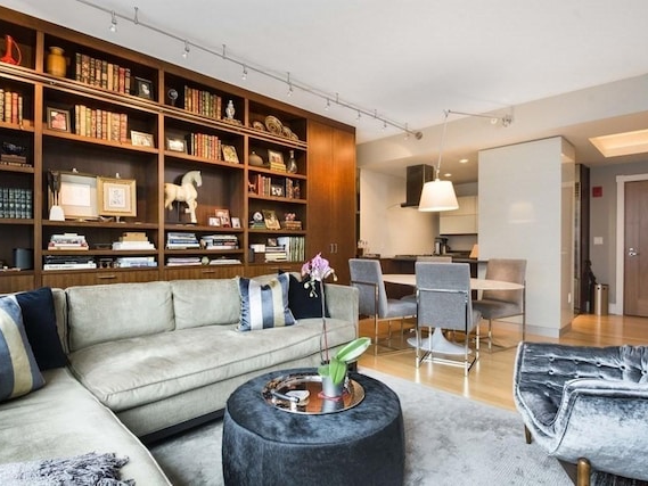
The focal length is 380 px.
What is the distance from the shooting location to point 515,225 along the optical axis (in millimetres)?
4811

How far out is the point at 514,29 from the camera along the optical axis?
283cm

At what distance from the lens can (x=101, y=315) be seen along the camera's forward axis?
226 cm

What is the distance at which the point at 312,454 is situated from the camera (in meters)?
1.25

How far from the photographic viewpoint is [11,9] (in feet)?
8.43

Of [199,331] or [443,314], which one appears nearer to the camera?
[199,331]

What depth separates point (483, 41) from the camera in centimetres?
299

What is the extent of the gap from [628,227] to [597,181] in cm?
84

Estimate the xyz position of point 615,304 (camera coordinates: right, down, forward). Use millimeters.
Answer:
(4547, 961, 6062)

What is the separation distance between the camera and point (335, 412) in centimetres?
147

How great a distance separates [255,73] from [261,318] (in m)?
2.35

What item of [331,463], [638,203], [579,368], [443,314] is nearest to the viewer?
[331,463]

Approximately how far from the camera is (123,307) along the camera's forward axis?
2370 millimetres

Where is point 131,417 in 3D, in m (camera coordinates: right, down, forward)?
(-0.89, 0.81, 1.72)

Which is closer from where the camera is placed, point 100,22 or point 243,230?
point 100,22

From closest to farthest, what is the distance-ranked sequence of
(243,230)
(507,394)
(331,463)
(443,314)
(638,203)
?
(331,463)
(507,394)
(443,314)
(243,230)
(638,203)

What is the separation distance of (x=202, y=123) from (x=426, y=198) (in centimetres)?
252

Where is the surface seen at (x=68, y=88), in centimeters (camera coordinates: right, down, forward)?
(-194, -118, 281)

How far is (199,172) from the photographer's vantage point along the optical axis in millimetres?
3924

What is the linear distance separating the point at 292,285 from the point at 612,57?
131 inches

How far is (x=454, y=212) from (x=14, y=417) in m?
7.27

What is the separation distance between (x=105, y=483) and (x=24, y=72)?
2953 millimetres

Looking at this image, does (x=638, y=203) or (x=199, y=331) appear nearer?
(x=199, y=331)
